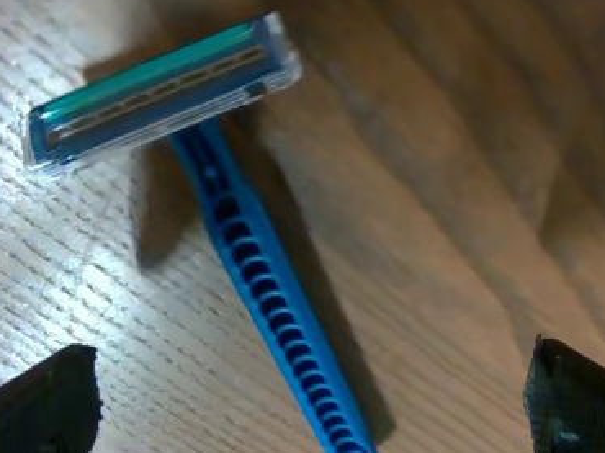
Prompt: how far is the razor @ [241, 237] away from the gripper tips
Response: roughly 1.0 inches

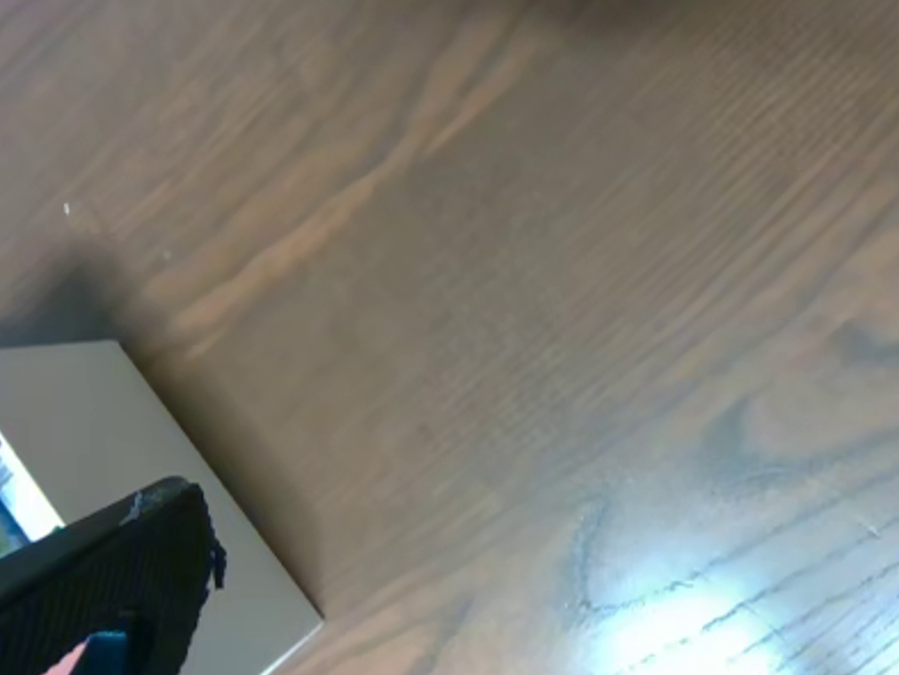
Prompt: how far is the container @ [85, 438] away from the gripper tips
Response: roughly 12.7 inches

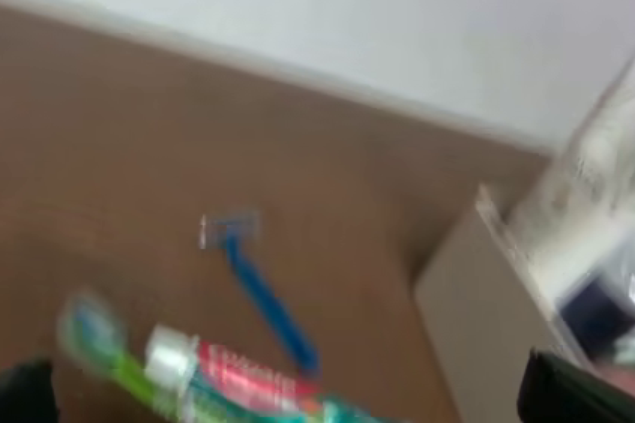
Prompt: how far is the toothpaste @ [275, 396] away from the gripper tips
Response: roughly 6.4 inches

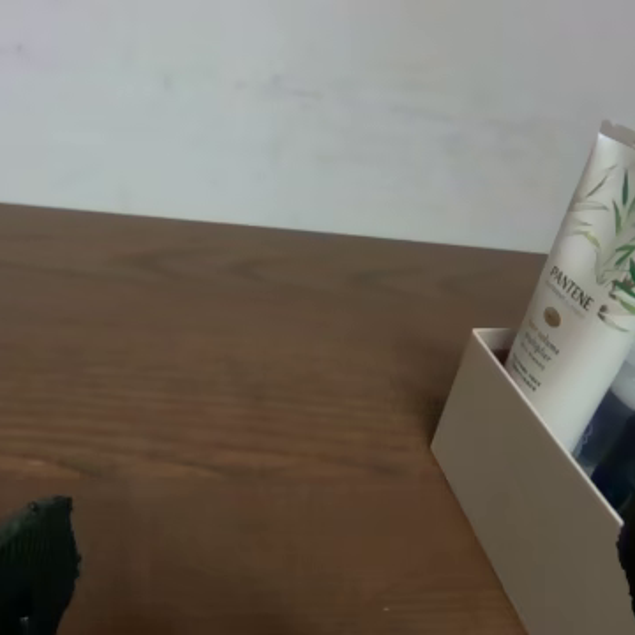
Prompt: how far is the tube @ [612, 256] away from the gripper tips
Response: roughly 7.8 inches

